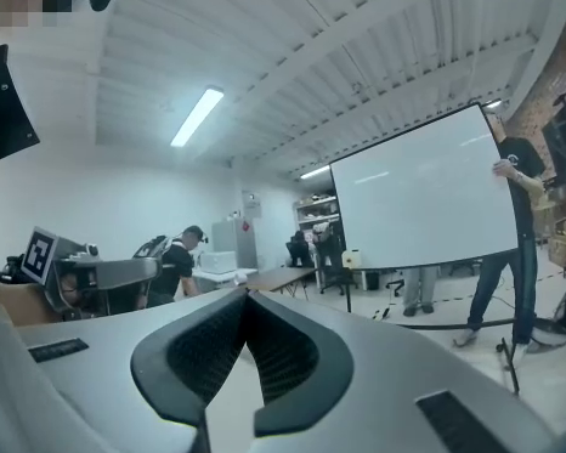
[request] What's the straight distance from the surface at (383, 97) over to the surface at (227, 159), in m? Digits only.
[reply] 4.08
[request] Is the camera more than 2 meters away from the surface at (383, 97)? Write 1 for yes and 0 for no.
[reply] 1
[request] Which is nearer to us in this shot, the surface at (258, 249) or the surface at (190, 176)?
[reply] surface at (190, 176)
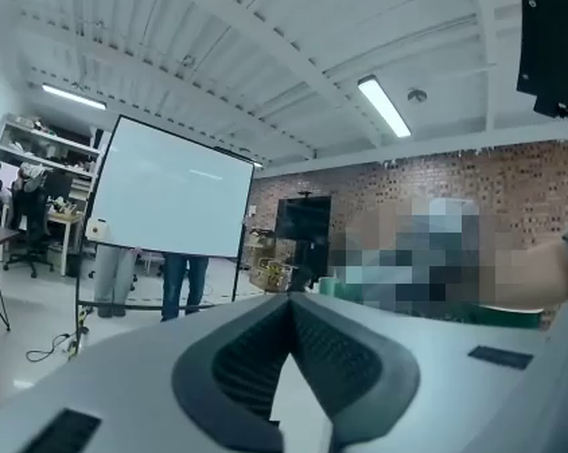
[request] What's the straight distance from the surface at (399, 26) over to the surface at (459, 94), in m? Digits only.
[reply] 1.80
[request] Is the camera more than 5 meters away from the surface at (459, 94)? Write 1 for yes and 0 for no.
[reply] 0
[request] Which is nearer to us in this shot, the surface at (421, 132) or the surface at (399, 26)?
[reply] surface at (399, 26)
